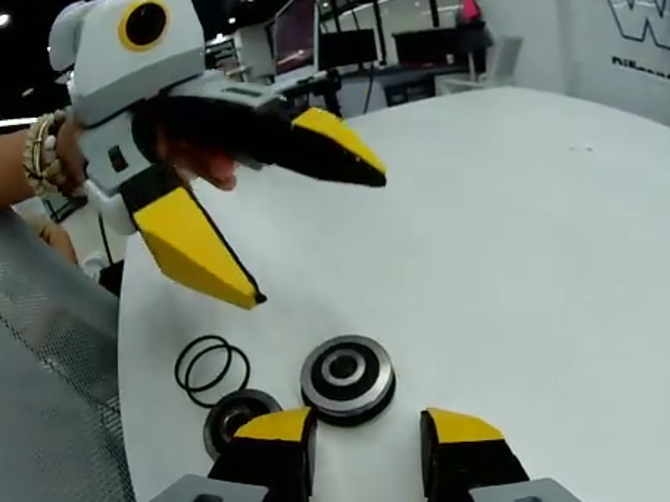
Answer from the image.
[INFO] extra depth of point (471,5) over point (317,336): 138.9 cm
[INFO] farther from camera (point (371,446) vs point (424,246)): point (424,246)
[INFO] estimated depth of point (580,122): 43.9 cm
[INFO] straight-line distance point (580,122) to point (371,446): 66.6 cm
